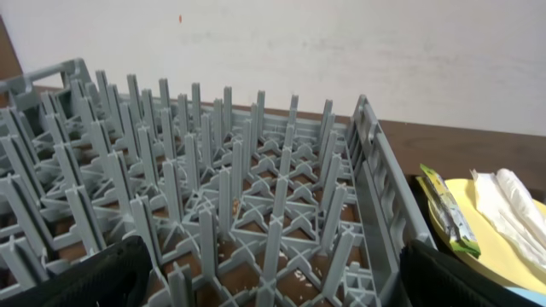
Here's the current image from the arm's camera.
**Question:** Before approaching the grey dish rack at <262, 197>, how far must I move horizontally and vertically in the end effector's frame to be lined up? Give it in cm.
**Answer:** Left by 1.7 cm, down by 13.4 cm.

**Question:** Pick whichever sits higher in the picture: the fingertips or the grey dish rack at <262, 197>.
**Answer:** The grey dish rack at <262, 197>.

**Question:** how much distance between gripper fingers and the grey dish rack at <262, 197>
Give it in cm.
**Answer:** 26.1 cm.

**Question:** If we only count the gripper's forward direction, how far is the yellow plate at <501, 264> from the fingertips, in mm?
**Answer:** 142 mm.

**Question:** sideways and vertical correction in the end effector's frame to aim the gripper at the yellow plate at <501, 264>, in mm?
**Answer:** Right by 243 mm, down by 165 mm.

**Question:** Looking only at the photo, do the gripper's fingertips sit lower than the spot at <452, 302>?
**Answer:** No.

